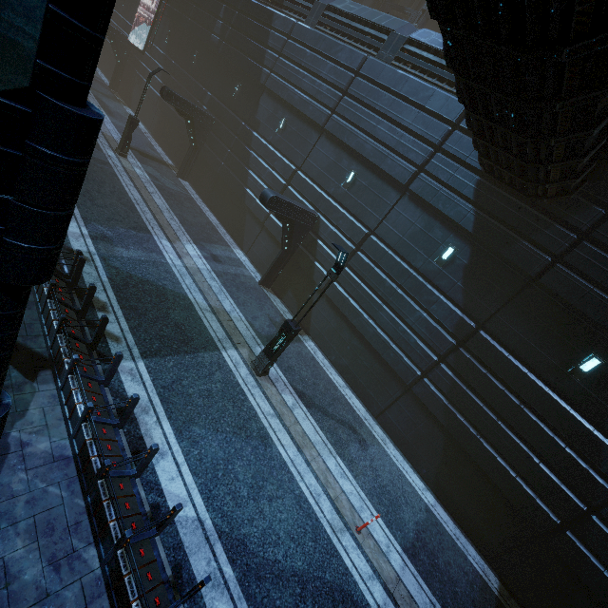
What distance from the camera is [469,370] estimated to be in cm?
1133

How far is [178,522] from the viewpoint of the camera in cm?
638

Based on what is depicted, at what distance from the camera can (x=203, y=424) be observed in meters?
8.45

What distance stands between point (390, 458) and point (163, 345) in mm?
9697

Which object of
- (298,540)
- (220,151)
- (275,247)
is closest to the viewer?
(298,540)

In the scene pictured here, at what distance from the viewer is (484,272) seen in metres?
11.3

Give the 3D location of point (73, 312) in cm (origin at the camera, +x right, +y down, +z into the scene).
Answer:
(-628, 22, 828)

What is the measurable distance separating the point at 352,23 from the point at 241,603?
22.5 m

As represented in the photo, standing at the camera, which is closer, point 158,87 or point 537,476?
point 537,476

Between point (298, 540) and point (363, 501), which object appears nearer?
point (298, 540)

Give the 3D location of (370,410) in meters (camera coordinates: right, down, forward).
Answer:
(3.04, 4.92, 13.98)

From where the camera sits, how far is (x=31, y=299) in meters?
8.22

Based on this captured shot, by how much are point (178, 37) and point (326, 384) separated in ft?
98.1

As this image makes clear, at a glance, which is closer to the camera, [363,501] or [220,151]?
[363,501]

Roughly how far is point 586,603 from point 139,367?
15378mm

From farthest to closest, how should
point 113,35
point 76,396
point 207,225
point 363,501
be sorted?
point 113,35, point 207,225, point 363,501, point 76,396

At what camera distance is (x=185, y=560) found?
598 centimetres

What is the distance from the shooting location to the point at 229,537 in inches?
265

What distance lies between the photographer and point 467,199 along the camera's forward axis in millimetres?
11609

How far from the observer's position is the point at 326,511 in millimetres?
8648

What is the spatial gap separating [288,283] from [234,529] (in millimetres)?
11880

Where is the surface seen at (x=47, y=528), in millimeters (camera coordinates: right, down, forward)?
(-4392, 3840, 5195)

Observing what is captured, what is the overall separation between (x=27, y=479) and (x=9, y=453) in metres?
0.61
